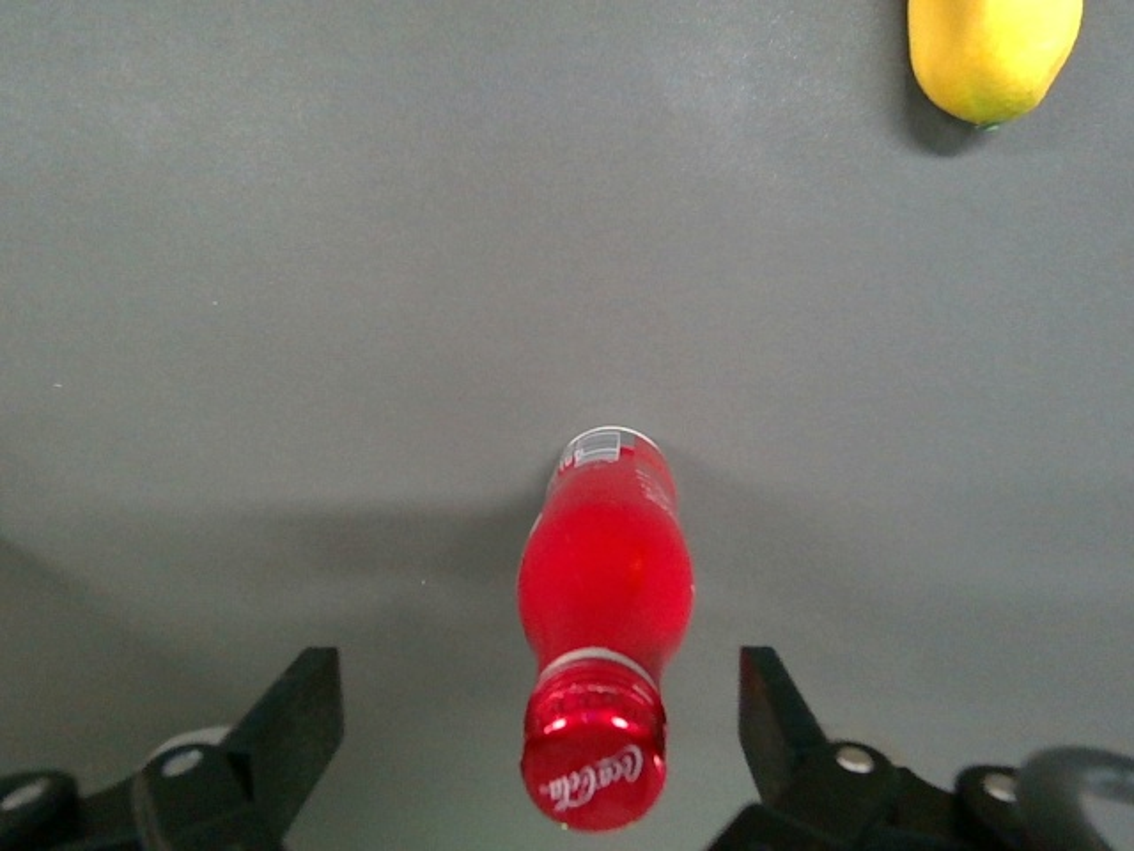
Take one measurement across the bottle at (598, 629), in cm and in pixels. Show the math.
Physical span ~ 3.9 cm
Edges: (525, 629), (684, 629)
Span in the image = 684 - 525 = 159 px
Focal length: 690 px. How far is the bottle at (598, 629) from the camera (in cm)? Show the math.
Depth = focal length * physical span / span in the image = 690 * 3.9 / 159 = 16.9 cm
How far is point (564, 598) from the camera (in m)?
0.160
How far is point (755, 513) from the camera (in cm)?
30.3
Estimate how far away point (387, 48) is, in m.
0.268
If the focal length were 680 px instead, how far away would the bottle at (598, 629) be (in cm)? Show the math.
Depth = focal length * physical span / span in the image = 680 * 3.9 / 159 = 16.7 cm
